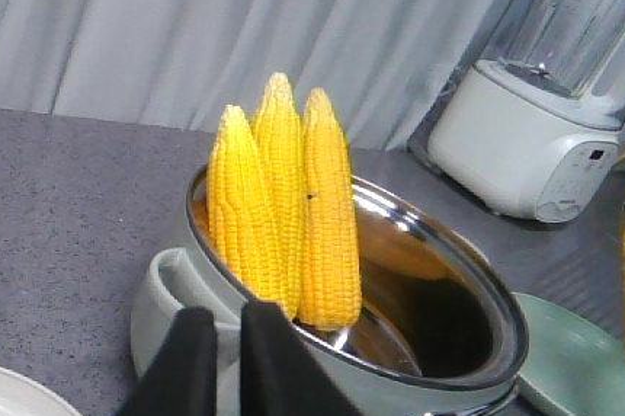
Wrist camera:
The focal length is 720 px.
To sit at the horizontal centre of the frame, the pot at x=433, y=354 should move left.
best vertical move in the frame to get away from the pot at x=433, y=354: up
